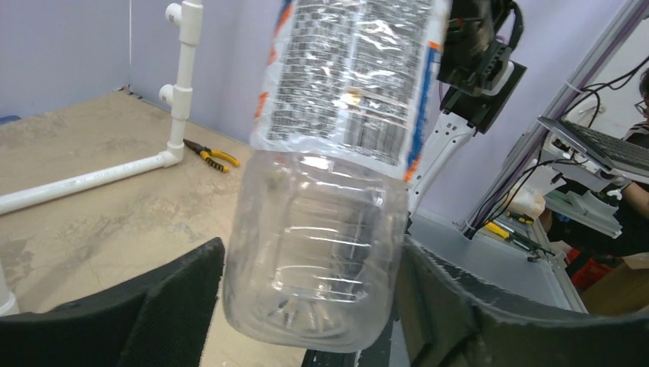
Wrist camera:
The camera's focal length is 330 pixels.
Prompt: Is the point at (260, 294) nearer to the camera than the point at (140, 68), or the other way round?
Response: the point at (260, 294)

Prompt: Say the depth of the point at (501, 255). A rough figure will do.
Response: 858 mm

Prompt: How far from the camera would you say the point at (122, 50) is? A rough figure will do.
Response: 864 mm

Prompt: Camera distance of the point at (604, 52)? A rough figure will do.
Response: 618 mm

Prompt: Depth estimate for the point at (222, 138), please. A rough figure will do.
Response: 870 mm

